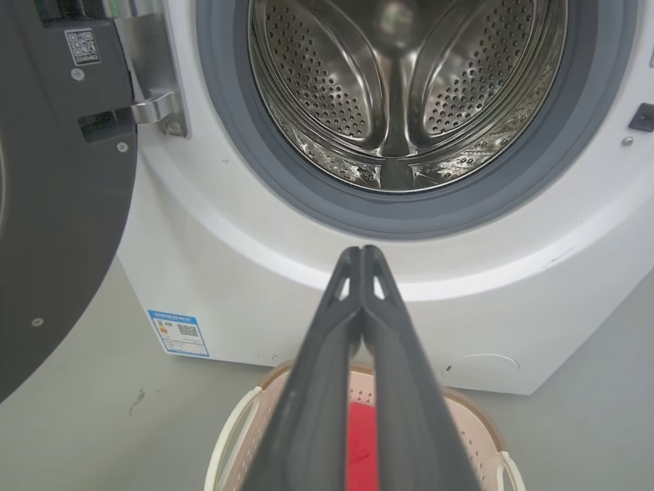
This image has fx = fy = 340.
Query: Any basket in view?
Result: Yep.
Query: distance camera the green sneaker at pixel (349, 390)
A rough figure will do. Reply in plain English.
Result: I can't answer that: there isn't a green sneaker in the photo.
